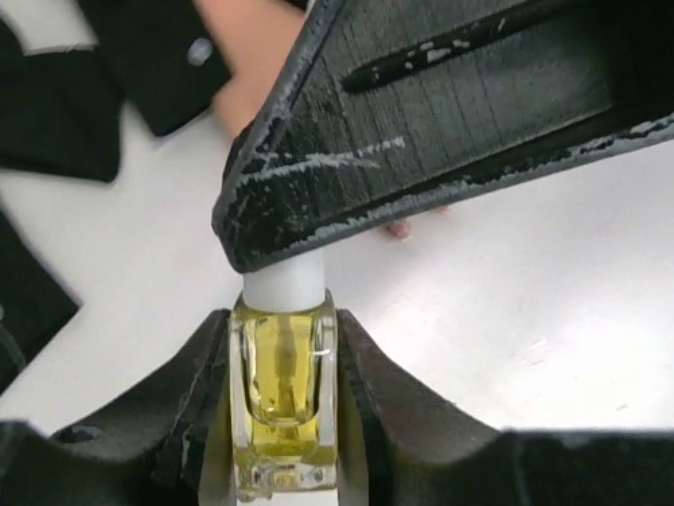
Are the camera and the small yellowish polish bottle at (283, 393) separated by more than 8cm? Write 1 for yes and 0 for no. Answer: 1
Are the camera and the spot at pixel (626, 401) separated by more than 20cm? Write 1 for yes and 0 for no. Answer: 1
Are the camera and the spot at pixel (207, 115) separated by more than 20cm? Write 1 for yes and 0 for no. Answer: 1
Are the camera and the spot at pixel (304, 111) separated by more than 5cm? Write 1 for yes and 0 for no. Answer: 1
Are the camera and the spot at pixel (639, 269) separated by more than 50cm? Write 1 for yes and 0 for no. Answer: 0
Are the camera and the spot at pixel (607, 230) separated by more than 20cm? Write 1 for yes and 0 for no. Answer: 1
